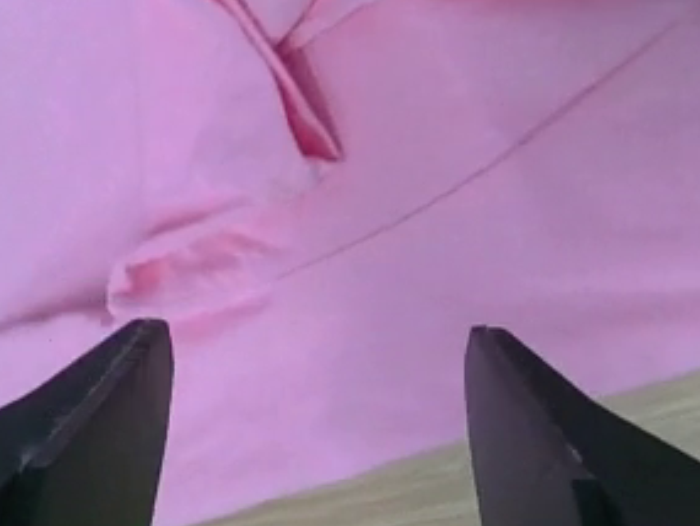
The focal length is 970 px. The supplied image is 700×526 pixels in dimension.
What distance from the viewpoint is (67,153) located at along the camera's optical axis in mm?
333

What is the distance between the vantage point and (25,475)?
0.083 m

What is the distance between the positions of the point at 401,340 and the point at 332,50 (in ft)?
0.291

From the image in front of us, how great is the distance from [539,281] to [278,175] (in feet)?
0.280

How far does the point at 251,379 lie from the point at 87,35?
0.126 metres

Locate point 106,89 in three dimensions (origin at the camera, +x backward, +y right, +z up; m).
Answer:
(-0.315, -0.080, 0.057)

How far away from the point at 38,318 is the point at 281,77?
0.512ft

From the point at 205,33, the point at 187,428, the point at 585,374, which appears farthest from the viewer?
the point at 187,428

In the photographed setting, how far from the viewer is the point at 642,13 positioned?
0.228 m

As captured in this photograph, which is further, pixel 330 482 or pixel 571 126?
pixel 330 482

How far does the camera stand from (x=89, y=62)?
31.4 centimetres

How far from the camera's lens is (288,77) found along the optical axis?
27.3 centimetres

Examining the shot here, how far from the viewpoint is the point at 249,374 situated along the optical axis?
326mm

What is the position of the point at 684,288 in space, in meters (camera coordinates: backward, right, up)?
(-0.245, 0.084, -0.006)

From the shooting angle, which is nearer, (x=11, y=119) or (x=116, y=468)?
(x=116, y=468)

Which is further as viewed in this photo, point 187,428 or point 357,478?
point 187,428

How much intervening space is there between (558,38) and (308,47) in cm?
7.4

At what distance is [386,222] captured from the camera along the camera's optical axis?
281 millimetres

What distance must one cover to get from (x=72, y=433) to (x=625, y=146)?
0.595ft

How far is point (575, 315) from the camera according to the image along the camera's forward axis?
0.262 meters

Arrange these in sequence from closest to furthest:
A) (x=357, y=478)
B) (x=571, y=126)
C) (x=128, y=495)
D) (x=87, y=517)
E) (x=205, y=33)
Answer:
(x=87, y=517)
(x=128, y=495)
(x=571, y=126)
(x=205, y=33)
(x=357, y=478)

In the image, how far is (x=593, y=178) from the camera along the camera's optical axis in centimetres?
24.7

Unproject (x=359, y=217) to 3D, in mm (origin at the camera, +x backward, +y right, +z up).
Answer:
(-285, 3, 14)
